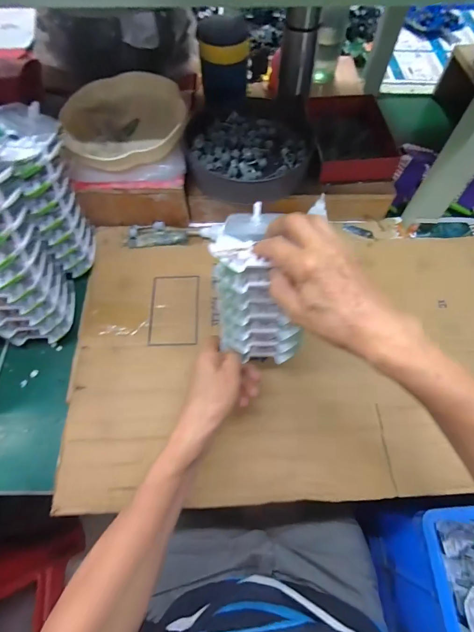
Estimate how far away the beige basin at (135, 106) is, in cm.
55.5
